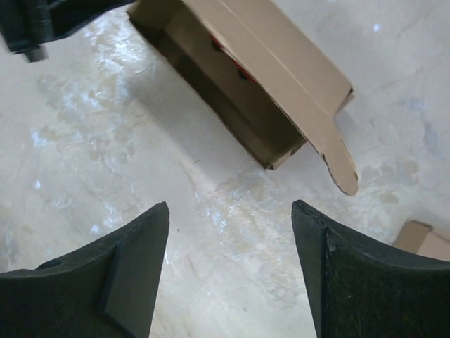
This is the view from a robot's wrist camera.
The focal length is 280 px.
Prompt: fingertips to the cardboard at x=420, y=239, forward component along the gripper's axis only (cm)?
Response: 2.8

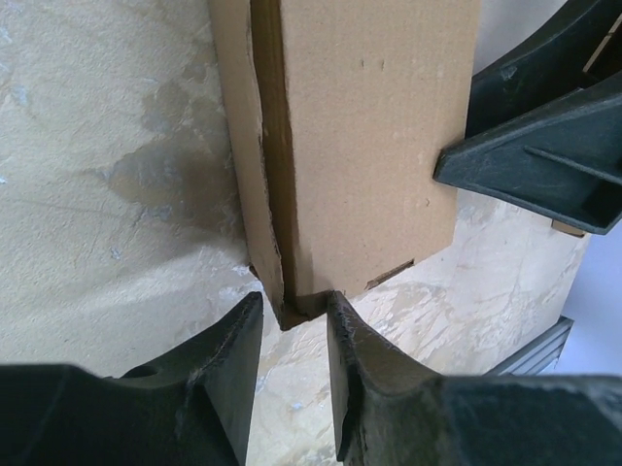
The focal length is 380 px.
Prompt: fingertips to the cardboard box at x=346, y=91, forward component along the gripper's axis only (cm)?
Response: 3.1

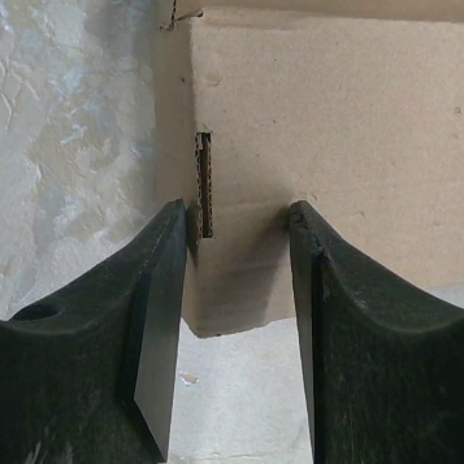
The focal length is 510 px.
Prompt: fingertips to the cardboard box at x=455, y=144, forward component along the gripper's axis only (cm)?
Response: 2.8

